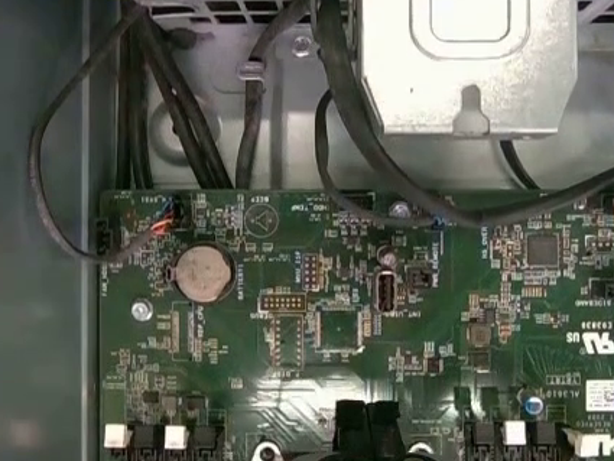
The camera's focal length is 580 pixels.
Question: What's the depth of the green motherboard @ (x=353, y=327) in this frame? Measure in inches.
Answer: approximately 8.2 inches

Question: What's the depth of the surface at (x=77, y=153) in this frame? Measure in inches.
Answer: approximately 7.9 inches

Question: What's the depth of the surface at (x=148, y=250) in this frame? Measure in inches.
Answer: approximately 8.4 inches

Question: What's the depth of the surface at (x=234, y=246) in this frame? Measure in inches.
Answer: approximately 8.3 inches

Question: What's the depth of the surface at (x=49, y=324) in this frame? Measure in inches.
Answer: approximately 7.3 inches

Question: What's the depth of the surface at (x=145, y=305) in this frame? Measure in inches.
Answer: approximately 8.3 inches

